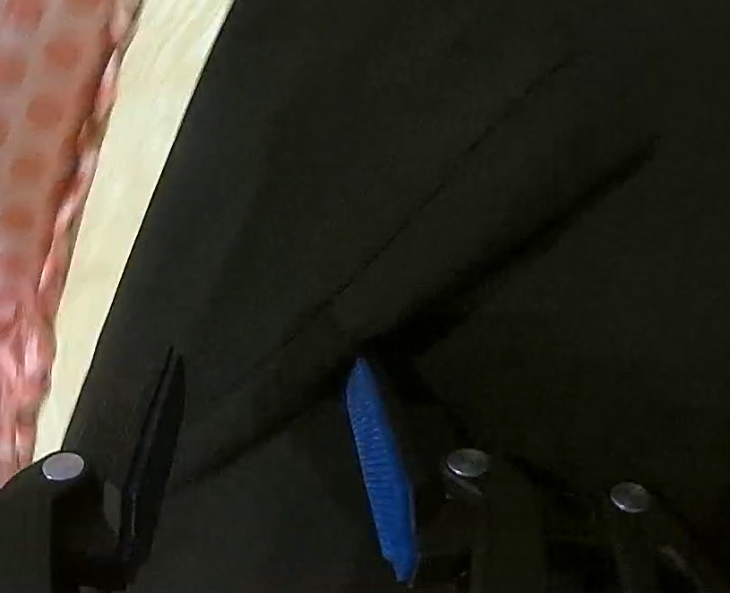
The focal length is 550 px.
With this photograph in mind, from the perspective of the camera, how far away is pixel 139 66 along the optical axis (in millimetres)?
285

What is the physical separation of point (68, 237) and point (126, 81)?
0.135m

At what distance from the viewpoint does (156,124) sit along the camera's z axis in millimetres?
257

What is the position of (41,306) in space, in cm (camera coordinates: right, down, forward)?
(-25.7, 1.5, 39.1)

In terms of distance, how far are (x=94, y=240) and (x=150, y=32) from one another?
5.36 inches

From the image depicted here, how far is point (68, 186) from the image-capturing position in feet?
1.184

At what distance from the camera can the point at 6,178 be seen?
32.8 cm

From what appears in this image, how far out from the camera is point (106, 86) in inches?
12.77

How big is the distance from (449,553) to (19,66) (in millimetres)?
371

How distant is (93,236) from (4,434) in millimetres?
268

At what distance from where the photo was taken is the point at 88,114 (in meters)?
0.336

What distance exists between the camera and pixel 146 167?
0.262 meters

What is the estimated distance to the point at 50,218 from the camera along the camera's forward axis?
367mm

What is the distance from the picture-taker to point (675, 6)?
80 millimetres

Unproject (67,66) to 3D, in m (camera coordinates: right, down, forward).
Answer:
(-0.196, -0.152, 0.308)

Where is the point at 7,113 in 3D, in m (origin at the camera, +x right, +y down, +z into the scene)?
(-0.239, -0.120, 0.302)
